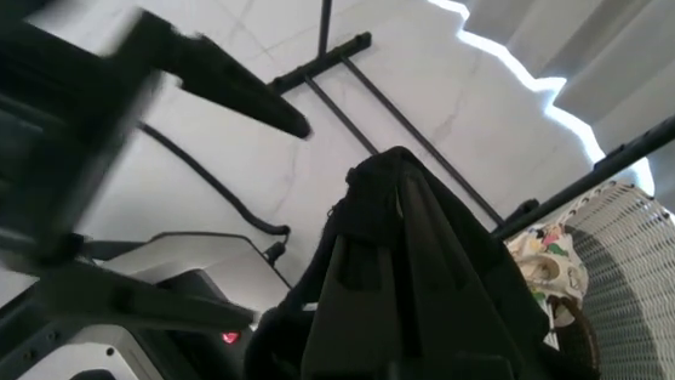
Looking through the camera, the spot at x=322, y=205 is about 40.4 in away.
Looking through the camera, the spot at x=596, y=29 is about 38.2 in away.
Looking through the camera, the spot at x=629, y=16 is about 35.2 in away.
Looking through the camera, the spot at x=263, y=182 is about 40.6 in away.
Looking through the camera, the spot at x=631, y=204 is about 25.8 in away.
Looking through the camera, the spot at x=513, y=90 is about 48.2 in away.
